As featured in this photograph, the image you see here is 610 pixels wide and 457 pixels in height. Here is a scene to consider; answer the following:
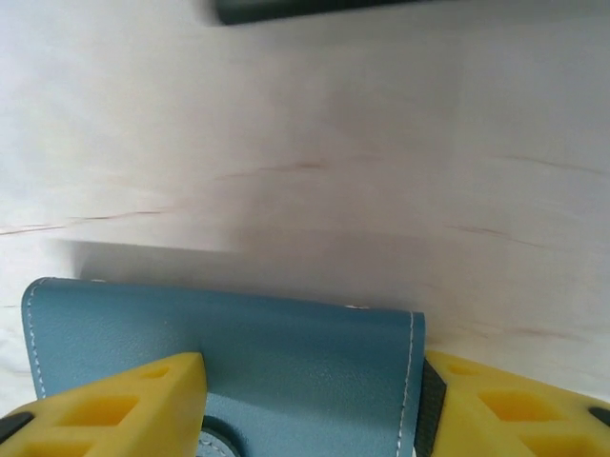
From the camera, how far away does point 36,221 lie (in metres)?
0.111

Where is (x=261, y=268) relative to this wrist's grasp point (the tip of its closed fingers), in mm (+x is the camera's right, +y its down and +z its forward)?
(-12, -25, 7)

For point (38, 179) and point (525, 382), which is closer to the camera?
point (525, 382)

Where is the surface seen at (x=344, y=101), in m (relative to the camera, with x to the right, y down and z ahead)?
(0.010, -0.028, 0.082)

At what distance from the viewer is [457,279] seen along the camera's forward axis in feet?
0.294

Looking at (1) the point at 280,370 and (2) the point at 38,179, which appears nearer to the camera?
(1) the point at 280,370

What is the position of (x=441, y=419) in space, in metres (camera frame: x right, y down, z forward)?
(0.027, 0.036, 0.070)

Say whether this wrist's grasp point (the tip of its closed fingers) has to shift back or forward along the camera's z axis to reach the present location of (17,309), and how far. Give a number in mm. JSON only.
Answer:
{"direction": "forward", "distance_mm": 32}

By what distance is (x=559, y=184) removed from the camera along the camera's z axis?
0.078 metres

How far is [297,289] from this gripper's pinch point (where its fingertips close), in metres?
0.020

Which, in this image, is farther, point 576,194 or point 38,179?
point 38,179

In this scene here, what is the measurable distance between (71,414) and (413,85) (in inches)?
3.54

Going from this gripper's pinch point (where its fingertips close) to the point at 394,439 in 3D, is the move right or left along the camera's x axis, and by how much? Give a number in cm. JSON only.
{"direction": "right", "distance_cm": 2.0}

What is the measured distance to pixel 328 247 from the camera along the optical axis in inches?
3.70

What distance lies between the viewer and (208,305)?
0.090m

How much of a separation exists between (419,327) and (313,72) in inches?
2.36

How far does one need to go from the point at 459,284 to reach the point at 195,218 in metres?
0.069

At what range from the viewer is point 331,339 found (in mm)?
82

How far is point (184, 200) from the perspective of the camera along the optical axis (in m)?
0.098

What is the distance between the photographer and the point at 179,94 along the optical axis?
90 millimetres

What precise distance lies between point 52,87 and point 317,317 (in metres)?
0.089

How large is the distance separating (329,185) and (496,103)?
39mm

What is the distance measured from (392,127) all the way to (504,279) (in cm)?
4.4

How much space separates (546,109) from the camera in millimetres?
75

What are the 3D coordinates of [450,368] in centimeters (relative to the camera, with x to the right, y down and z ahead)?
(3.1, 2.9, 7.8)
